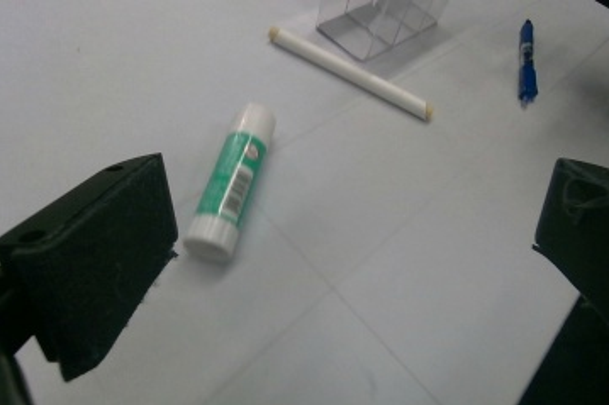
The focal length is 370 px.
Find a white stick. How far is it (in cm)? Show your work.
Location: (289, 41)
Edges: (269, 31), (431, 113)
Size in the image = √((431 - 269)² + (113 - 31)²) = 182 px
Real size ≈ 14.5 cm
Depth = focal length · real size / size in the image = 370 · 14.5 / 182 = 29.5 cm
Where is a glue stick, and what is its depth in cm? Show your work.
Location: (212, 238)
Edges: (212, 174), (252, 188)
Size in the image = √((252 - 212)² + (188 - 174)²) = 42 px
Real size ≈ 2.2 cm
Depth = focal length · real size / size in the image = 370 · 2.2 / 42 = 19.4 cm
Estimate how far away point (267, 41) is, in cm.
30.1
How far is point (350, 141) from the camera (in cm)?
26.2
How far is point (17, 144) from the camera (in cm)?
20.6
